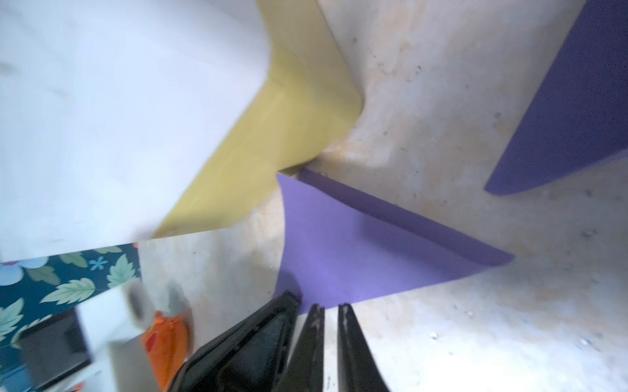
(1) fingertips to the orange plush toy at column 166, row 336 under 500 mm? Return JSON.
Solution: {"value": true}
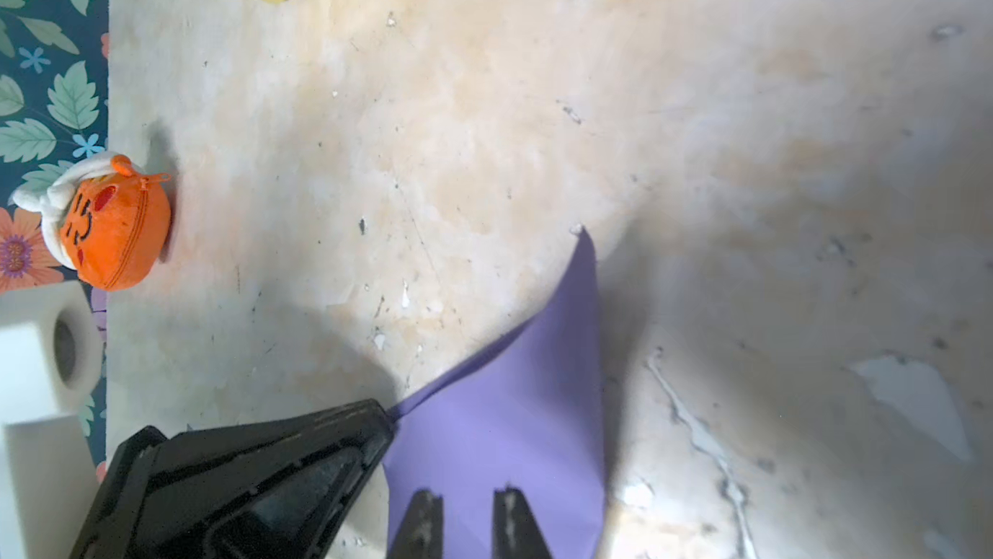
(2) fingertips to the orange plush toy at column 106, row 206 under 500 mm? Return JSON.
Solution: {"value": true}
